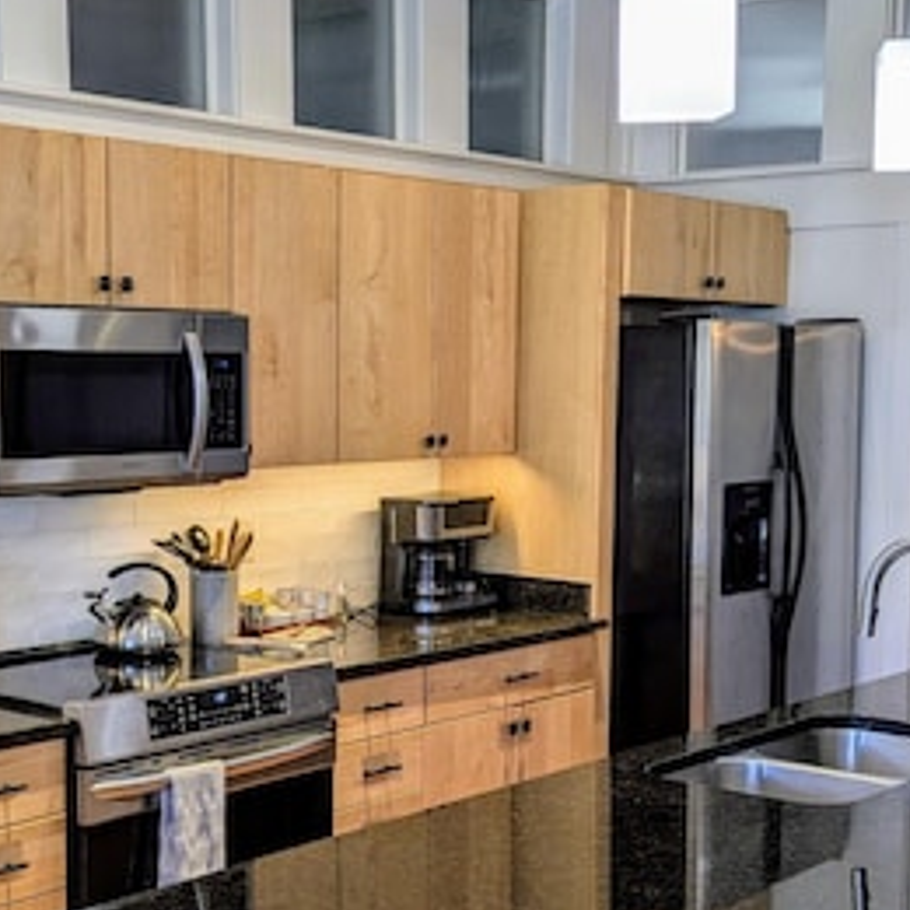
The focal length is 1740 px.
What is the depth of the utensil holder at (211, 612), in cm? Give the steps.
Opposite edges: (215, 567), (215, 648)
Real size ≈ 20.7 cm
Apparent size = 648 − 567 = 81 px
Depth = focal length × real size ÷ apparent size = 1740 × 20.7 ÷ 81 = 444.7 cm
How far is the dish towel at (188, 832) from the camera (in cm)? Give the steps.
Opposite edges: (192, 764), (192, 880)
Real size ≈ 25.0 cm
Apparent size = 880 − 764 = 116 px
Depth = focal length × real size ÷ apparent size = 1740 × 25.0 ÷ 116 = 375.0 cm
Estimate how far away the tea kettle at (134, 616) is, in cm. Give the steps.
Opposite edges: (142, 558), (142, 661)
Real size ≈ 24.9 cm
Apparent size = 661 − 558 = 103 px
Depth = focal length × real size ÷ apparent size = 1740 × 24.9 ÷ 103 = 420.6 cm
